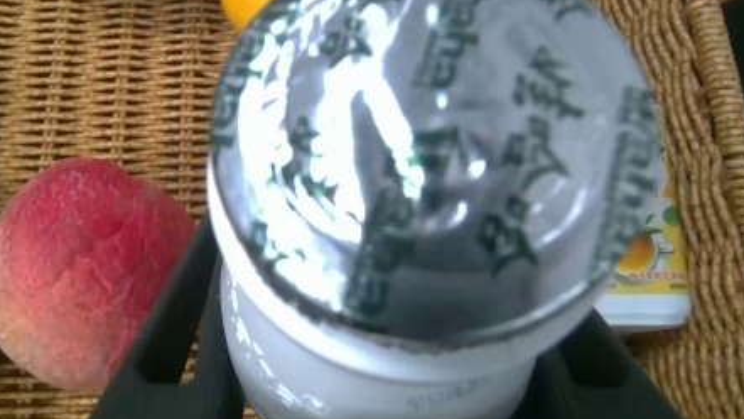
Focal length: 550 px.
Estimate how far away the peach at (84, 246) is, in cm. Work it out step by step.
Real size ~ 6.0 cm
Edges: (16, 363), (128, 173)
Apparent size = sqrt((128 - 16)**2 + (363 - 173)**2) = 221 px
Distance from the camera = focal length * real size / apparent size = 550 * 6.0 / 221 = 14.9 cm
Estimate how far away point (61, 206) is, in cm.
14.2
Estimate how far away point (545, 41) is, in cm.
6.6
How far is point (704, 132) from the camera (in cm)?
18.1
